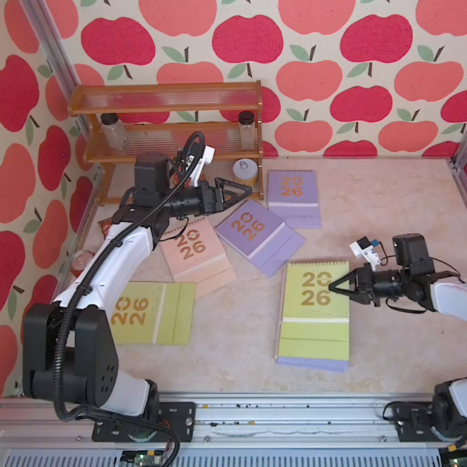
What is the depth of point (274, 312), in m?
0.903
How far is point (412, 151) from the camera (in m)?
1.241
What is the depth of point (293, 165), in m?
1.210
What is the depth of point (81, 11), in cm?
90.3
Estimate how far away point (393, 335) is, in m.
0.864
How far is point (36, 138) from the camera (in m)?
0.899
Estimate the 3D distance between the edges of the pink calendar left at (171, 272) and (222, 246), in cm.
15.0
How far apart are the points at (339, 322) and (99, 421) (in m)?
0.530
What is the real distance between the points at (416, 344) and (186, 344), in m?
0.530
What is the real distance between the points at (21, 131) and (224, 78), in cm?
52.3
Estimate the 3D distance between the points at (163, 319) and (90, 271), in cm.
43.6
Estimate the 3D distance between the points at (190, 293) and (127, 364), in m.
0.206
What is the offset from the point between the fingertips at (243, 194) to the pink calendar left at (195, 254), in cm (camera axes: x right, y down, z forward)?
-13.9, 16.2, 21.2
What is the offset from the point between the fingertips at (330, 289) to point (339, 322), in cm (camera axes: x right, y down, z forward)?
0.8, 5.3, -5.9
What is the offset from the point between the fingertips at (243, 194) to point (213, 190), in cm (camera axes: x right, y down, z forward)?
-5.3, -0.8, -8.1
